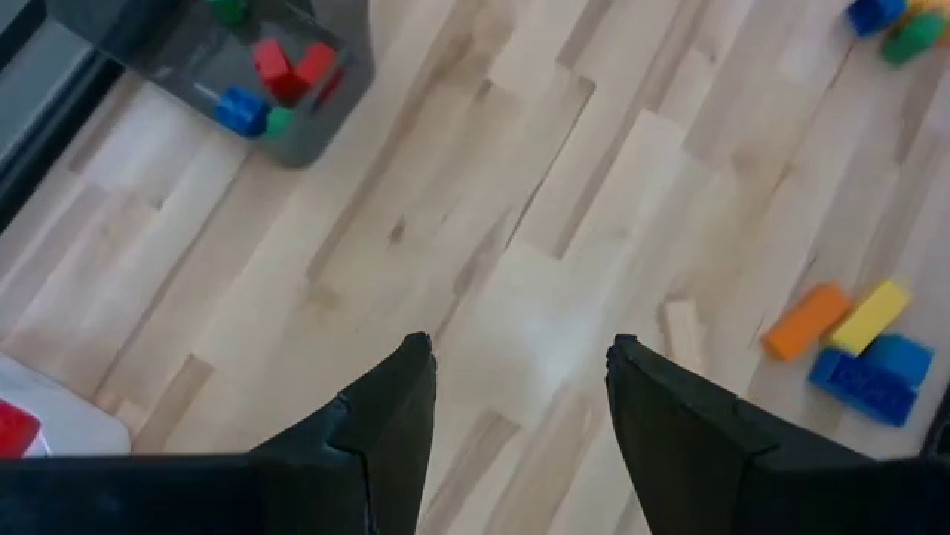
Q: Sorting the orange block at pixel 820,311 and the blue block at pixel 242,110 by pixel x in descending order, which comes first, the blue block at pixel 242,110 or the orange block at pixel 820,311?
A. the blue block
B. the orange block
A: B.
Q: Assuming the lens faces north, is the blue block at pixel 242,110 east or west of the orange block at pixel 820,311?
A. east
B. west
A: B.
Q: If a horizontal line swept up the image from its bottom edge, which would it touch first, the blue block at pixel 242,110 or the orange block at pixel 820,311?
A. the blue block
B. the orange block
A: B.
